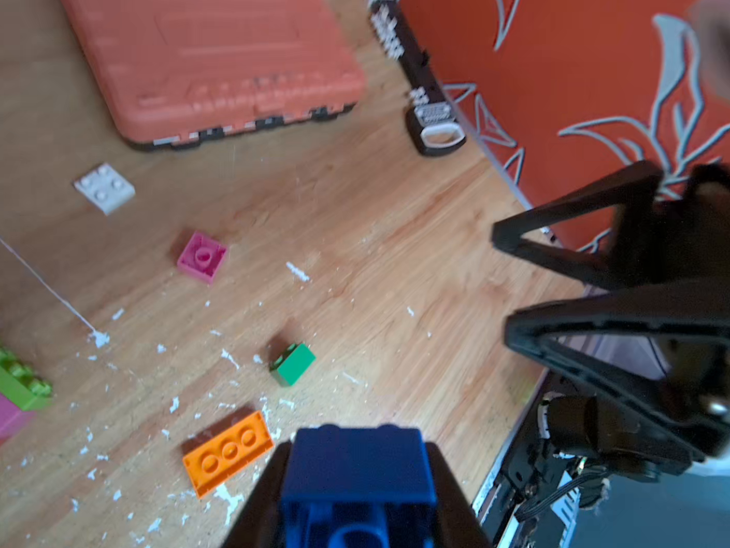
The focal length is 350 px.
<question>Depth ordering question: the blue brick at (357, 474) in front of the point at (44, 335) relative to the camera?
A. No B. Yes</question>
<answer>B. Yes</answer>
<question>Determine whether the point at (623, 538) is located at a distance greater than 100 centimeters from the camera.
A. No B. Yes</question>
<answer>A. No</answer>
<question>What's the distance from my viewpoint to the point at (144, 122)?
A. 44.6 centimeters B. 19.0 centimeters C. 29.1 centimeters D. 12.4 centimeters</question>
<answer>C. 29.1 centimeters</answer>
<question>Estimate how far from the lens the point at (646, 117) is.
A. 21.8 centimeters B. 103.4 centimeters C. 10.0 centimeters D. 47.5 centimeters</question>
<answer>D. 47.5 centimeters</answer>
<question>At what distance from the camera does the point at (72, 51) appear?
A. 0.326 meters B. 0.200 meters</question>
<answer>A. 0.326 meters</answer>
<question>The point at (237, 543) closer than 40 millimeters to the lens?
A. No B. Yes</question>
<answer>A. No</answer>
